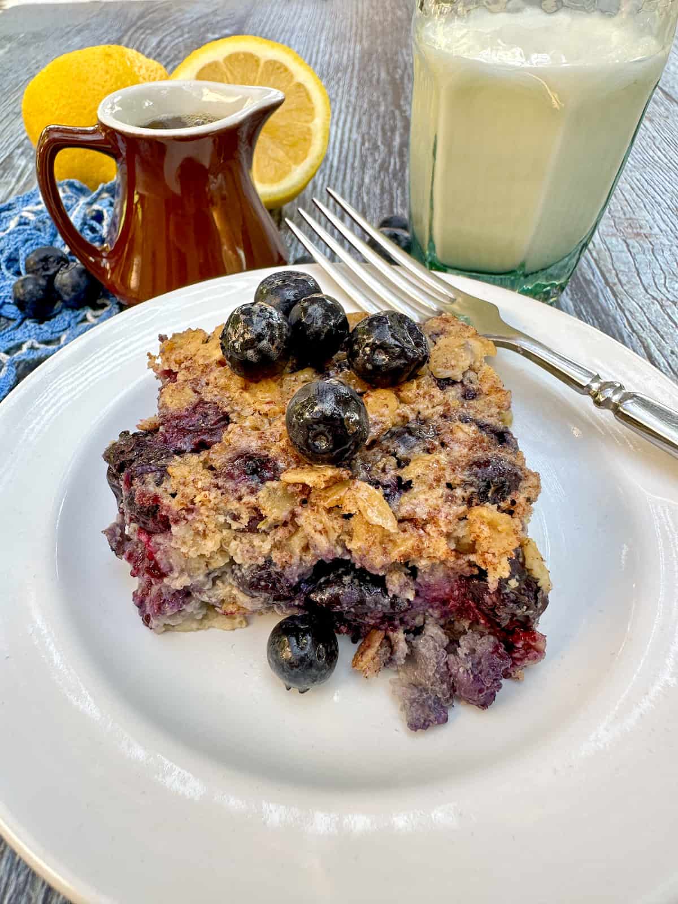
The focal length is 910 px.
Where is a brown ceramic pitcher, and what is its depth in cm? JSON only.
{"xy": [172, 186], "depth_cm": 24.5}
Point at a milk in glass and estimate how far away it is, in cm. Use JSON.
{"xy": [521, 132], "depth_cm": 24.2}
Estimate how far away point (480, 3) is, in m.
0.241
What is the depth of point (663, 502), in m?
0.200
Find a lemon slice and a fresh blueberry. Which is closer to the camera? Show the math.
Lemon slice: at (287, 123), depth ~ 31.0 cm
Fresh blueberry: at (327, 421), depth ~ 17.8 cm
Depths: 17.8 < 31.0
Closer: fresh blueberry
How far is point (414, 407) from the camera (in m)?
0.202
